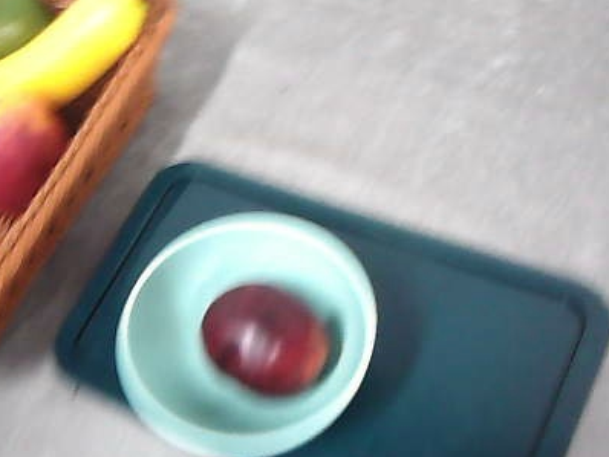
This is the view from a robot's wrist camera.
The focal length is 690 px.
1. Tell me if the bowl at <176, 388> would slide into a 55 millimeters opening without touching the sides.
nope
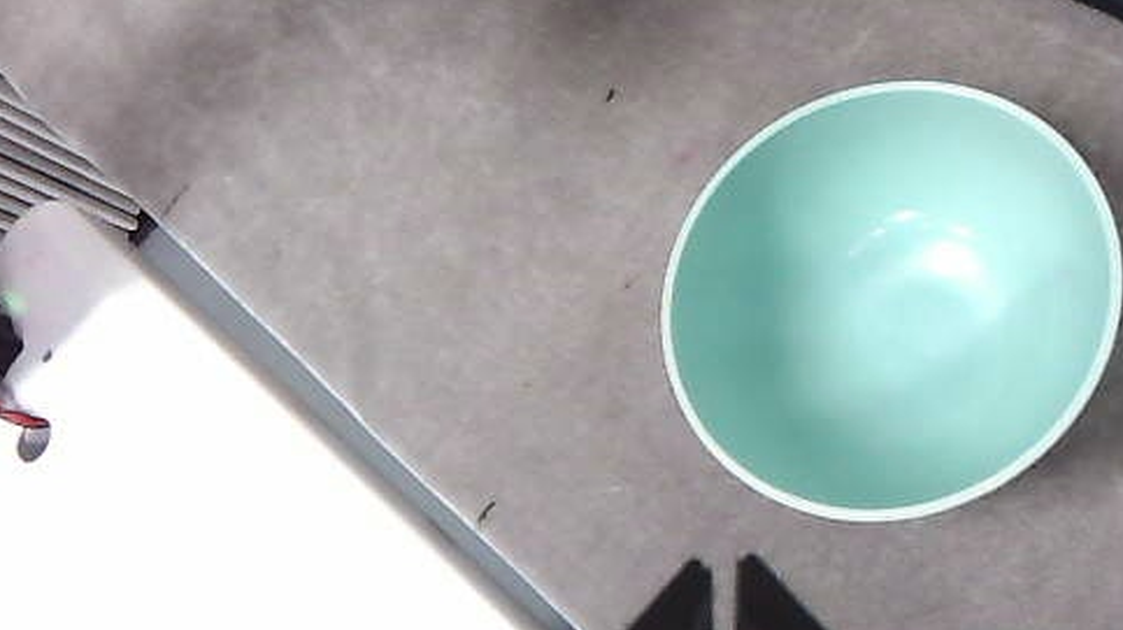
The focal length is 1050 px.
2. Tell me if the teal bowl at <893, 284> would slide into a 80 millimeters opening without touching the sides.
nope
